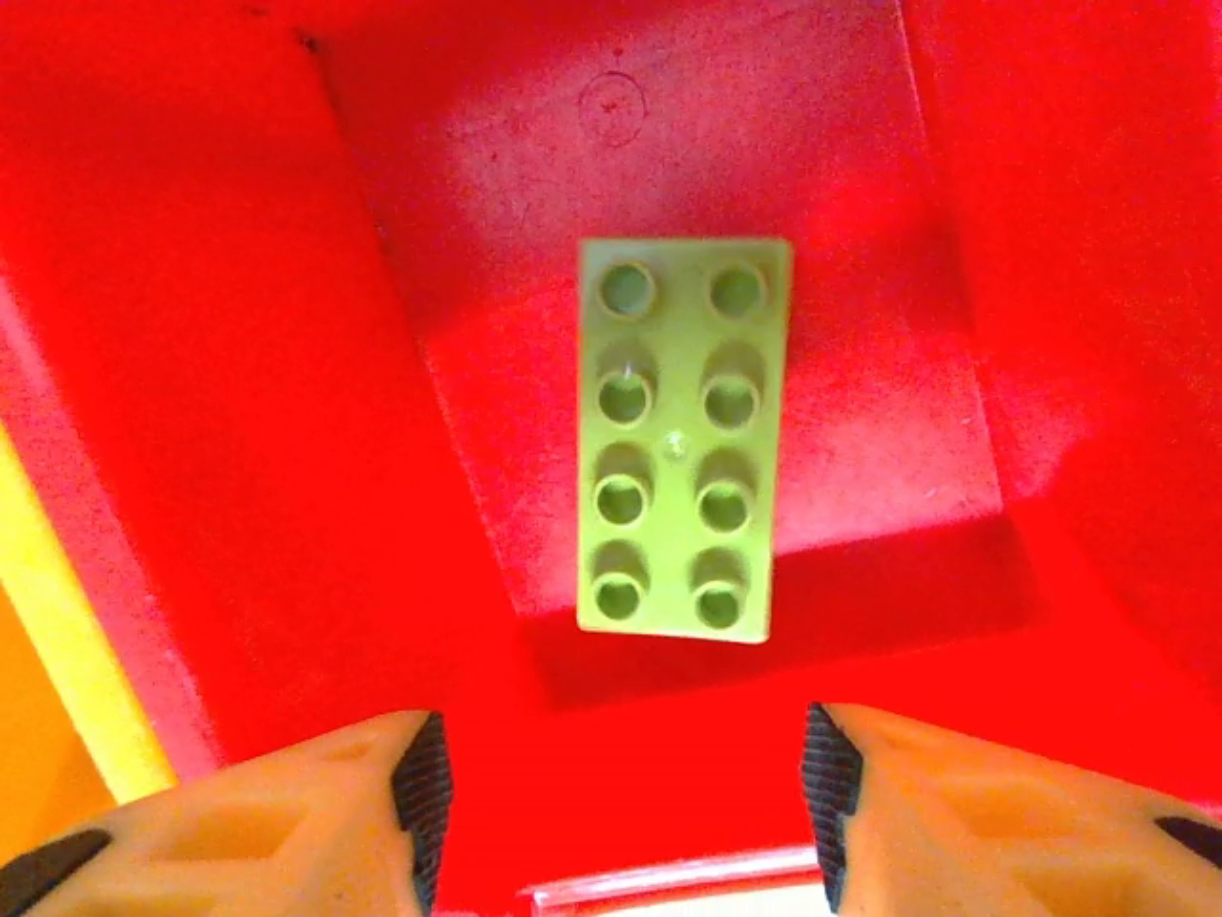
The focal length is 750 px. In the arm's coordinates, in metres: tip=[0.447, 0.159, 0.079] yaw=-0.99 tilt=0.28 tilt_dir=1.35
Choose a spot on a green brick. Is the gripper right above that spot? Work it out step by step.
Green brick: at (684, 316)
Spot straight below the gripper: (661, 627)
Error right in the picture: about 0.004 m
Error up in the picture: about 0.051 m
Picture right, in the arm's axes = (cos(yaw), sin(yaw)) = (cos(-0.99), sin(-0.99)) = (0.549, -0.836)
Picture up, in the arm's axes = (-sin(yaw), cos(yaw)) = (0.836, 0.549)
Move = error right * picture right + error up * picture up = 0.004 * (0.549, -0.836) + 0.051 * (0.836, 0.549) = (0.045, 0.025) m
New position = tip + move = (0.447, 0.159) + (0.045, 0.025) = (0.492, 0.184) m
Distance to move = sqrt(0.045^2 + 0.025^2) = 0.051 m
Lined up (within 0.02 m)? 0.051 >= 0.02, so no
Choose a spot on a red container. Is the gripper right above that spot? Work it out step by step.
Red container: at (294, 224)
Spot straight below the gripper: (661, 627)
Error right in the picture: about -0.057 m
Error up in the picture: about 0.066 m
Picture right, in the arm's axes = (cos(yaw), sin(yaw)) = (cos(-0.99), sin(-0.99)) = (0.549, -0.836)
Picture up, in the arm's axes = (-sin(yaw), cos(yaw)) = (0.836, 0.549)
Move = error right * picture right + error up * picture up = -0.057 * (0.549, -0.836) + 0.066 * (0.836, 0.549) = (0.024, 0.084) m
New position = tip + move = (0.447, 0.159) + (0.024, 0.084) = (0.471, 0.243) m
Distance to move = sqrt(0.024^2 + 0.084^2) = 0.087 m
Lined up (within 0.02 m)? 0.087 >= 0.02, so no
